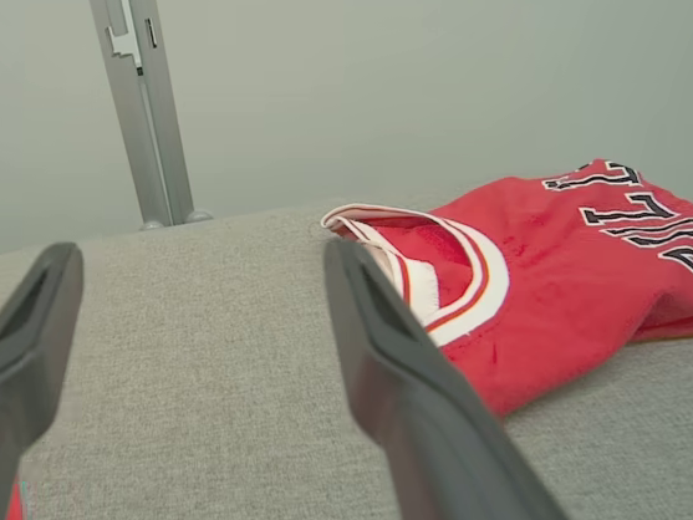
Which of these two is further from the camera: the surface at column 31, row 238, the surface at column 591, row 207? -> surface at column 31, row 238
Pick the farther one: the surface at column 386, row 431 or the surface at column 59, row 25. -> surface at column 59, row 25
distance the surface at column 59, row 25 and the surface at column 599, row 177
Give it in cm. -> 57.6
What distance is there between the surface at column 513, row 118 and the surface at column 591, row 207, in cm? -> 47.3
